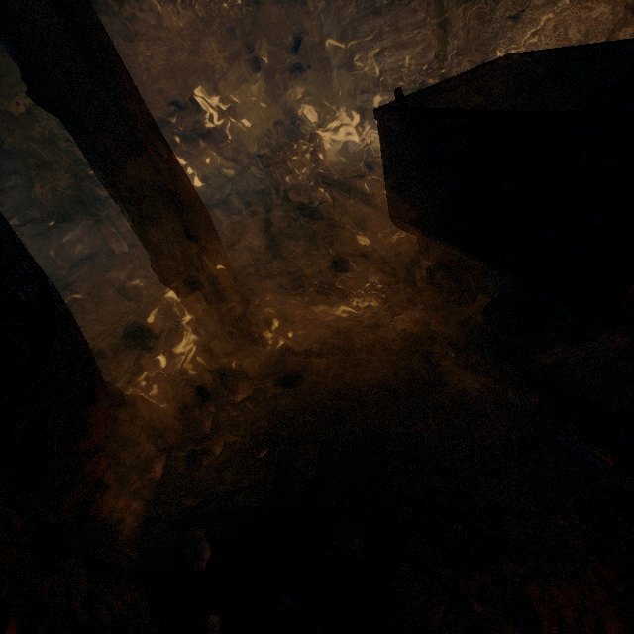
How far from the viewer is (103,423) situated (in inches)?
73.1

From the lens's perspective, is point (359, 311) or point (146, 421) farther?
point (359, 311)

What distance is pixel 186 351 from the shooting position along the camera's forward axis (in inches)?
125

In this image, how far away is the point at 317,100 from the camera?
23.0 ft

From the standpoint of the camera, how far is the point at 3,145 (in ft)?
17.0

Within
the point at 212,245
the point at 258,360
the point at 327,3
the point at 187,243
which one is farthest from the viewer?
the point at 327,3

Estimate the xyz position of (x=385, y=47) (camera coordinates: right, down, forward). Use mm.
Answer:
(1146, -4494, 5277)

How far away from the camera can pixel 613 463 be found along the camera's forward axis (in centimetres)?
152

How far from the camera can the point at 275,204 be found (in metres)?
5.47

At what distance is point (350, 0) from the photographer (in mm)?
5945

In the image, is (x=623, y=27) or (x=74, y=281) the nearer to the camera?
(x=623, y=27)

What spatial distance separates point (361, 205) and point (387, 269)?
68.8 inches

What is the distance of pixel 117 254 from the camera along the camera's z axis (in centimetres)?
636

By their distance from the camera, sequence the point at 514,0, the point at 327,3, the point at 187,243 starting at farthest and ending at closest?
1. the point at 327,3
2. the point at 514,0
3. the point at 187,243

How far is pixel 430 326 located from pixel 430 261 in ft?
1.77

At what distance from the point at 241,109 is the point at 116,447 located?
6.57 meters

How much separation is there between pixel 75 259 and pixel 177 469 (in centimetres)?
649

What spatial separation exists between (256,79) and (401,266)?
545 cm

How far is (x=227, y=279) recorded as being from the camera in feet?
9.41

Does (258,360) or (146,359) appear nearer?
(258,360)

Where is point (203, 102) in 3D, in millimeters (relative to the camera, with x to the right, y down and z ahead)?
(-2186, -4133, 6109)

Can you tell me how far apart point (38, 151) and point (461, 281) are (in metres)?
6.70

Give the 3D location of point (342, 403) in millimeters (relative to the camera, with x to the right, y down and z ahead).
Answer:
(167, 571, 2090)
